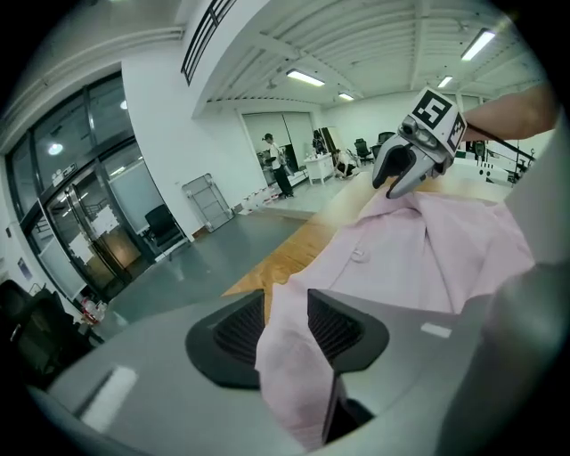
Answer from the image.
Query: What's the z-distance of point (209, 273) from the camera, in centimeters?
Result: about 153.4 cm
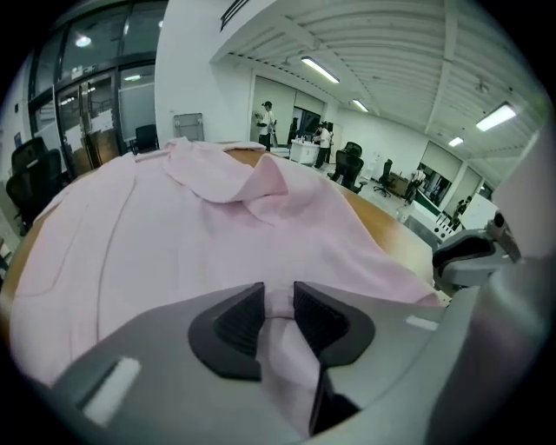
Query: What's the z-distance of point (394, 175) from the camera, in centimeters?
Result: about 367.0 cm
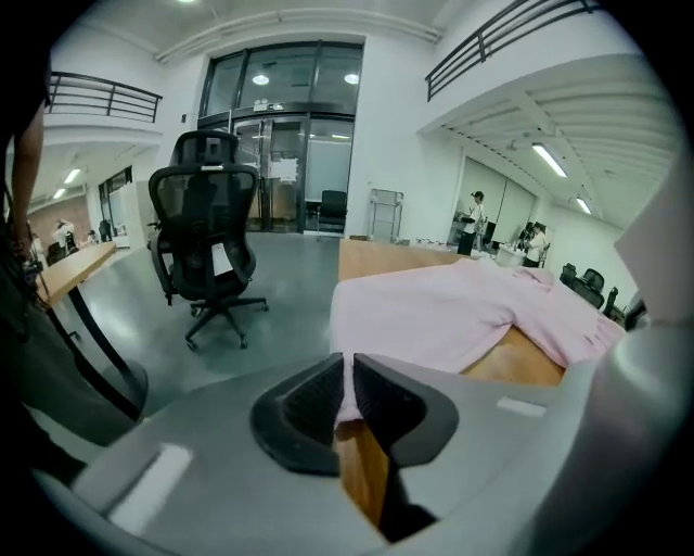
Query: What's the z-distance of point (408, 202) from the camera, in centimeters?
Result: about 303.2 cm
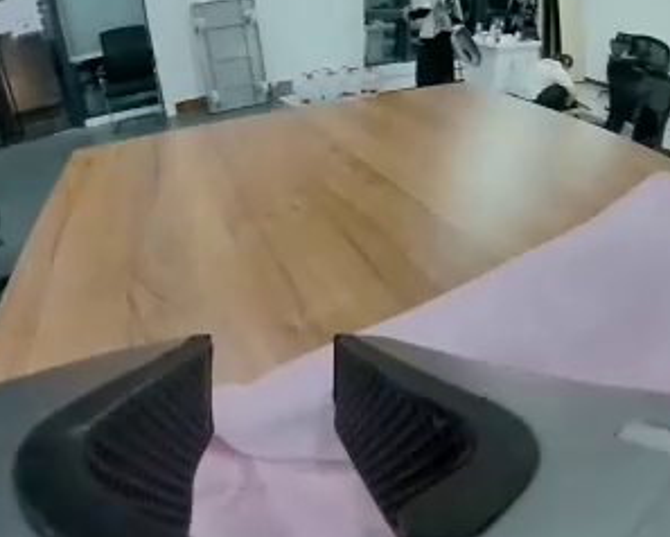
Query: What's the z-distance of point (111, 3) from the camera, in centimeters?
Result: about 216.3 cm
